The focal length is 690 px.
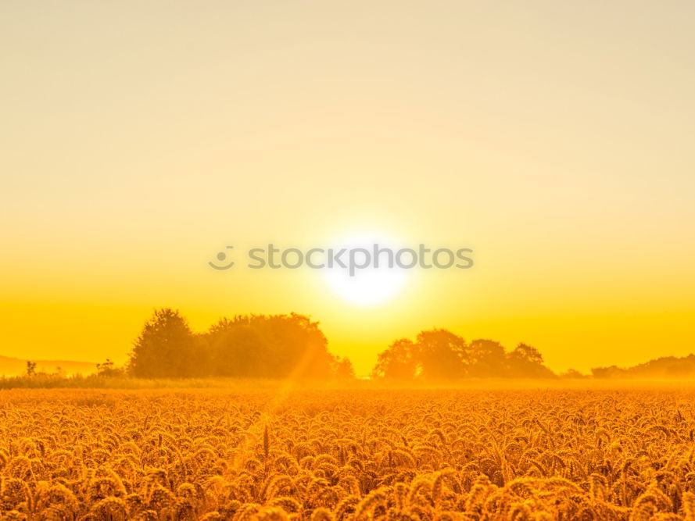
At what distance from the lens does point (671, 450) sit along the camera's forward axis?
31.7 ft

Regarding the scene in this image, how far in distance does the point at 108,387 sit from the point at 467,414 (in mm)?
31800

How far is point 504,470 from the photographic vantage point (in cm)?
806

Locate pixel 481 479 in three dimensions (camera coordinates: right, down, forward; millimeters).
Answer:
(1572, 2587, 8109)

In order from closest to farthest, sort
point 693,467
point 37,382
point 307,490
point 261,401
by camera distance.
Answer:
point 307,490, point 693,467, point 261,401, point 37,382

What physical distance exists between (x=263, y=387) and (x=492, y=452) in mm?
36300

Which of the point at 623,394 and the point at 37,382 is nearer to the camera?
the point at 623,394

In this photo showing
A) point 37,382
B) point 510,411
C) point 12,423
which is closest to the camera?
point 12,423

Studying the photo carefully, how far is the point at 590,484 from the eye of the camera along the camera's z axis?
7.01 metres

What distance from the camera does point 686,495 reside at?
18.9ft

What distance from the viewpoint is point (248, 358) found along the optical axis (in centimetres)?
7465

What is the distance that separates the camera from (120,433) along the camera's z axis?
35.7ft

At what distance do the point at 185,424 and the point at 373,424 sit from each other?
11.4 feet

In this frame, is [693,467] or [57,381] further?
[57,381]

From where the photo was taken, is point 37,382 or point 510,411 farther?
point 37,382

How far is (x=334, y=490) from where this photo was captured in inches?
264

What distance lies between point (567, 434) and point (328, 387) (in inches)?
1409

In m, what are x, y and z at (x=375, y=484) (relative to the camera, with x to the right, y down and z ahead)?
(0.33, 2.64, 8.09)

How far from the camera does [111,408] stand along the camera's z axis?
2138 centimetres

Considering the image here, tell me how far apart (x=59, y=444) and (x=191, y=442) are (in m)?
1.98

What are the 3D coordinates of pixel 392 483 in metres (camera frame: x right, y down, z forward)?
(0.51, 2.57, 7.90)

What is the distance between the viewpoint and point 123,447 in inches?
379

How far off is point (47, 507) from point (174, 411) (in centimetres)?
1029
